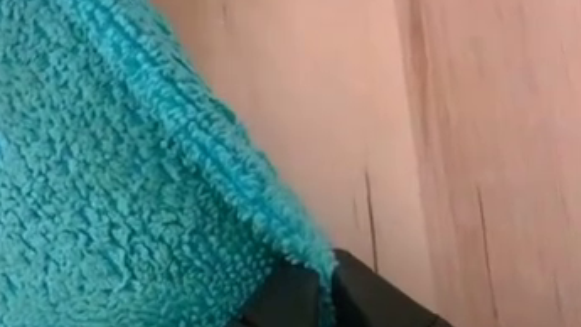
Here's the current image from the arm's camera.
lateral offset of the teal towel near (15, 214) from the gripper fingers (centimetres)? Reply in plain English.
It's 6.0 cm to the left.
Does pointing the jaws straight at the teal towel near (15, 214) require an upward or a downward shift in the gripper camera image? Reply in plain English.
Looks like up.
